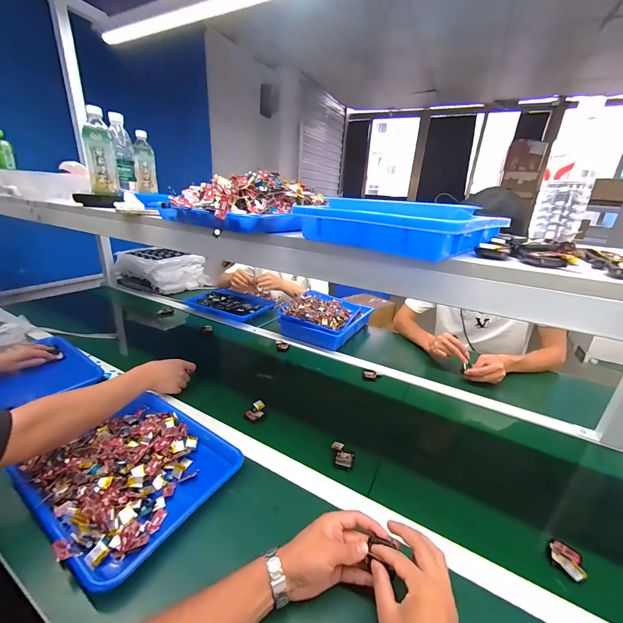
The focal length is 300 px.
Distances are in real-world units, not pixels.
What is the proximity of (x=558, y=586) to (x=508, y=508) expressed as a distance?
768 millimetres

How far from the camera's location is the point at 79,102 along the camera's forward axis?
106.8 centimetres

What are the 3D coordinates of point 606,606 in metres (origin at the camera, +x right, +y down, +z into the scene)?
(0.376, 0.377, 0.378)

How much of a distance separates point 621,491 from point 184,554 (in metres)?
0.86

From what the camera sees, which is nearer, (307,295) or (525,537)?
(525,537)

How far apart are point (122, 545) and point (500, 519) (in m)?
0.56

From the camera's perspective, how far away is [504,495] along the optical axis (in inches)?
41.11

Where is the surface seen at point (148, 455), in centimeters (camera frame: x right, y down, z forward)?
(-28.4, 25.1, 51.6)

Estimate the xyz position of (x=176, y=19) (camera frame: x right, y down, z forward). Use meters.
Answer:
(-0.599, -1.301, 1.319)

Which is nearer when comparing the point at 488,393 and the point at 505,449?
the point at 488,393

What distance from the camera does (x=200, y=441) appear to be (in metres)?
0.58

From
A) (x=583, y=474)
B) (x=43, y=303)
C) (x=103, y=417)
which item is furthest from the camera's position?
(x=43, y=303)

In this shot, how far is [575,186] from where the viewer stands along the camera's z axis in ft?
1.56

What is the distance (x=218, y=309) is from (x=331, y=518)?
2.877 ft

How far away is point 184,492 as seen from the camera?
1.586 ft

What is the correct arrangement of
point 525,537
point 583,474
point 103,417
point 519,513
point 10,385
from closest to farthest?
point 525,537, point 103,417, point 583,474, point 10,385, point 519,513

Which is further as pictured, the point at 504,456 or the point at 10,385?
the point at 504,456

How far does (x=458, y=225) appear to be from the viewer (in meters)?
0.29

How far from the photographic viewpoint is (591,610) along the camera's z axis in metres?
0.38

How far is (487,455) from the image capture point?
109.6cm

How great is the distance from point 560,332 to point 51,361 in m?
1.47

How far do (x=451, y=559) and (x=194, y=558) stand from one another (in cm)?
37.6

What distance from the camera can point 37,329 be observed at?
0.95 m
